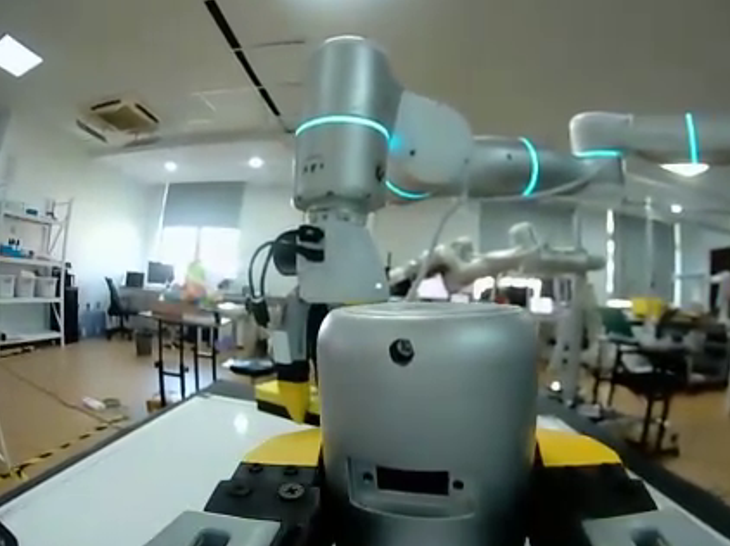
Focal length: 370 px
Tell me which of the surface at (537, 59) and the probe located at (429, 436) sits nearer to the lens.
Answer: The closer one is the probe located at (429, 436).
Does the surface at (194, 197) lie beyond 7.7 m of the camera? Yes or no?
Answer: No.
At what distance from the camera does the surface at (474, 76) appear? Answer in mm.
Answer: Somewhere near 2490 mm.
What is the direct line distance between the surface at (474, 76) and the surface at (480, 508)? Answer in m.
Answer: Estimated: 3.011 m.
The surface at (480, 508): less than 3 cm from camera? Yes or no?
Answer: No.
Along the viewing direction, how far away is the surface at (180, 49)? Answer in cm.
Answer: The camera is 218.5 cm from the surface at (180, 49).
